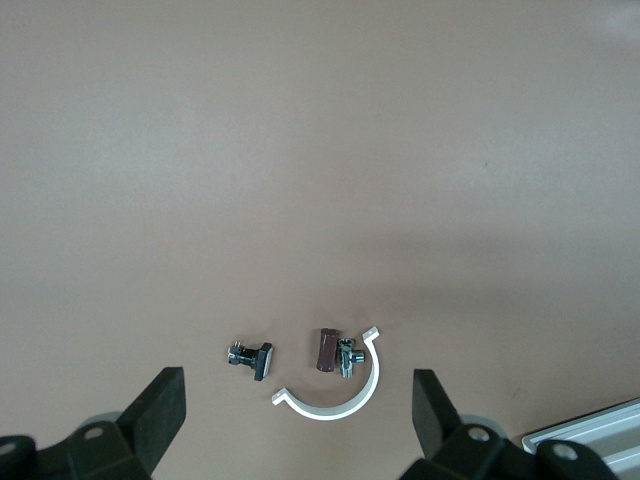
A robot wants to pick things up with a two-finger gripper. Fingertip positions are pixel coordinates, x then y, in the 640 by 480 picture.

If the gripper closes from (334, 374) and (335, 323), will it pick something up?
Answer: Yes

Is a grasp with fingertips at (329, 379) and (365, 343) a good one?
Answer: No

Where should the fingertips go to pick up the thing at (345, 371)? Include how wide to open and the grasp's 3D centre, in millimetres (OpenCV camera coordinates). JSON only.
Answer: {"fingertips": [[336, 325], [336, 377]], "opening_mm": 86, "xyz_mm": [21, 169, 611]}

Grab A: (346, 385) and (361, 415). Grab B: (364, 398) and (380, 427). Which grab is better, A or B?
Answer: A

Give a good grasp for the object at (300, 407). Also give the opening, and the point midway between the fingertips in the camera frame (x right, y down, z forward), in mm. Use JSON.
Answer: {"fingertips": [[339, 391], [377, 400]], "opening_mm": 64, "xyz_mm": [57, 244, 623]}

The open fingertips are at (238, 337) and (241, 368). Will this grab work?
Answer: Yes

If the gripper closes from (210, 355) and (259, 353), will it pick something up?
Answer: No

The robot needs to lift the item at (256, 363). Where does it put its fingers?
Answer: [[226, 359], [275, 358]]

